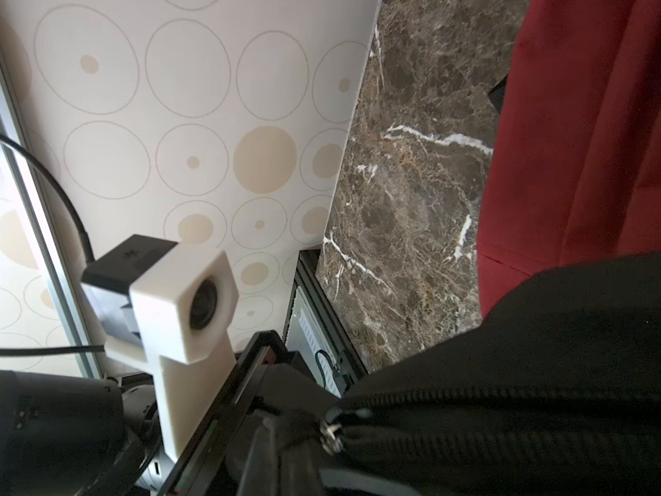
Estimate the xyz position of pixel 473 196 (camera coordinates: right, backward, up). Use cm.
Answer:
(11.9, -30.2, 4.1)

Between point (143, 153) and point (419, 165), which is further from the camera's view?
point (143, 153)

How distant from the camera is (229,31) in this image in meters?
0.39

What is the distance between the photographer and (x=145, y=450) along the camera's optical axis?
0.16 m

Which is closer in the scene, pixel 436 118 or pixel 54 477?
pixel 54 477

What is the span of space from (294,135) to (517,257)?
368 mm

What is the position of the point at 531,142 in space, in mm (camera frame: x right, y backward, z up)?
(116, -215, 58)

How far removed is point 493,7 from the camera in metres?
0.28

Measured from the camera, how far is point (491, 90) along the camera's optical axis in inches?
10.37

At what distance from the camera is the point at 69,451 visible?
13.2 cm

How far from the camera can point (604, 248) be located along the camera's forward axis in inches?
7.73

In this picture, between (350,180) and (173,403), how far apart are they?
0.39 m

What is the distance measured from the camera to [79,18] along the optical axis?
31.8cm

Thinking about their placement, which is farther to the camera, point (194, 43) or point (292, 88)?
point (292, 88)

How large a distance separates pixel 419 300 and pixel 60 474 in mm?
328

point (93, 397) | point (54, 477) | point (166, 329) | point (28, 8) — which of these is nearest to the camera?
point (166, 329)

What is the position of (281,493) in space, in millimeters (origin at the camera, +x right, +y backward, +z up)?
(-11, -66, -49)

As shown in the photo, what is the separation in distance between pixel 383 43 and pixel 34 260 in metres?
0.56

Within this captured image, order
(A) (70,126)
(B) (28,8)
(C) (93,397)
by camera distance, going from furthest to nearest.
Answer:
1. (A) (70,126)
2. (B) (28,8)
3. (C) (93,397)

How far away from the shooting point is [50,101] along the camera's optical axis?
0.34 meters

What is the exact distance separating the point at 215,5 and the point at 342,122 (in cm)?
23.3

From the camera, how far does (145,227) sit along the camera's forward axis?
0.47m

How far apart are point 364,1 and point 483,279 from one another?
38.2 centimetres
